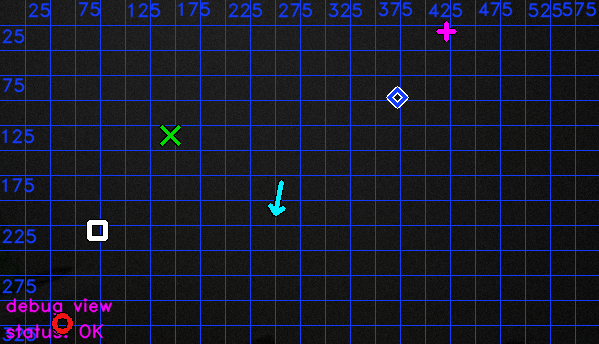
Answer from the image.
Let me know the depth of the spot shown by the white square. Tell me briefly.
Depth: 84.4 centimetres.
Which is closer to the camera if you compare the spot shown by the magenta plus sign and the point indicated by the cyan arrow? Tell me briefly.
It's the spot shown by the magenta plus sign.
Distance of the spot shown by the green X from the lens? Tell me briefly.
Maybe 78.0 centimetres.
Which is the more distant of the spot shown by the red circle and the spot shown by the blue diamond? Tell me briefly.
The spot shown by the red circle sits farther back.
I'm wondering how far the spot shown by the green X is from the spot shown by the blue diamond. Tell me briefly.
approx 29.7 centimetres
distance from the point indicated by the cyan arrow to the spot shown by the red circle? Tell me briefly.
~38.6 centimetres
